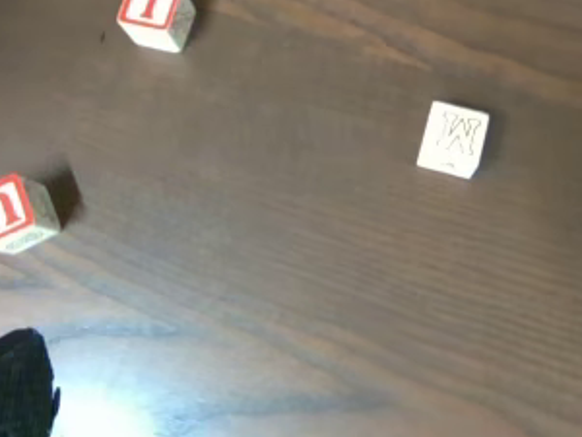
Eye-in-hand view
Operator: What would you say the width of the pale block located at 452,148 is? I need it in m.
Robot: 0.030 m or so.
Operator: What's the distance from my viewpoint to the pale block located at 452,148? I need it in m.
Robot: It's 0.323 m away.
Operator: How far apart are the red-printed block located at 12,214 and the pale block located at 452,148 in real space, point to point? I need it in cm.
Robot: I get 22.7 cm.
